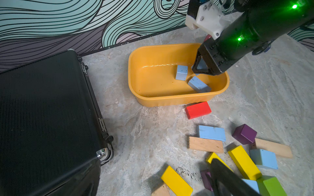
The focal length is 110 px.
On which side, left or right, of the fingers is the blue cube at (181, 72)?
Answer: For the blue cube at (181, 72), it's right.
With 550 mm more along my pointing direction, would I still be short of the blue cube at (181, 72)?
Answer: no
